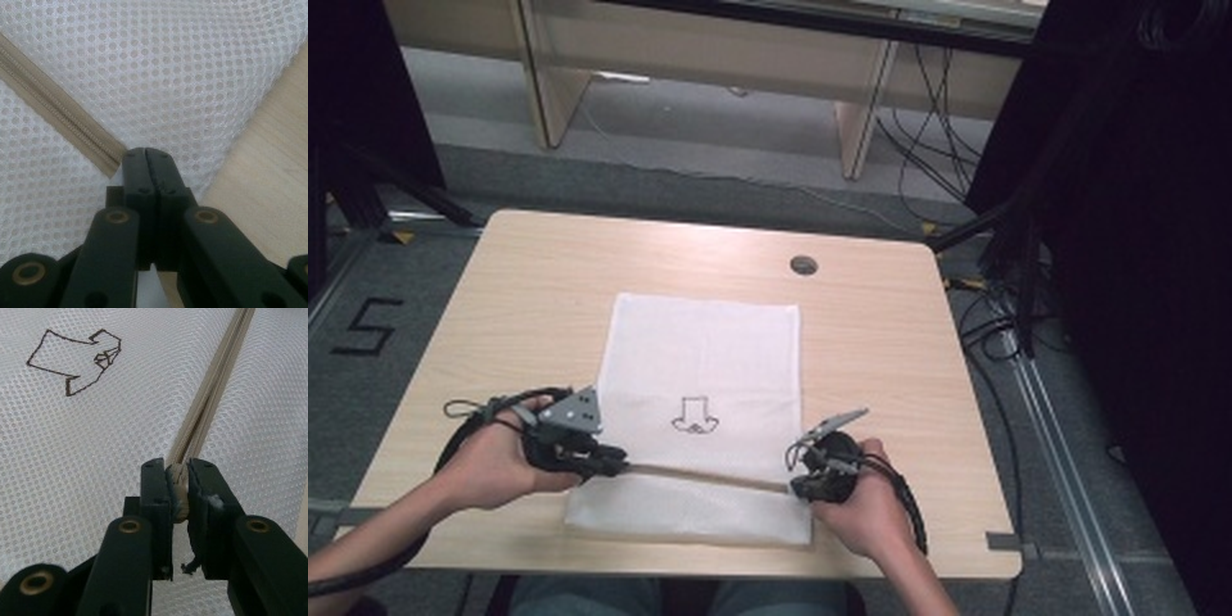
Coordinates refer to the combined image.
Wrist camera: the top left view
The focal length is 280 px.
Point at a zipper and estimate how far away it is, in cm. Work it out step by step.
Location: (21, 77)
Edge pixels: (13, 89), (35, 65)
Size in the image = √((35 − 13)² + (89 − 65)²) = 33 px
Real size ≈ 1.2 cm
Distance = focal length × real size ÷ size in the image = 280 × 1.2 ÷ 33 = 10.2 cm
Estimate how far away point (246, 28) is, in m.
0.102
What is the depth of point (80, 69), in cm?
10.2
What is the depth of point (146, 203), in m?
0.073
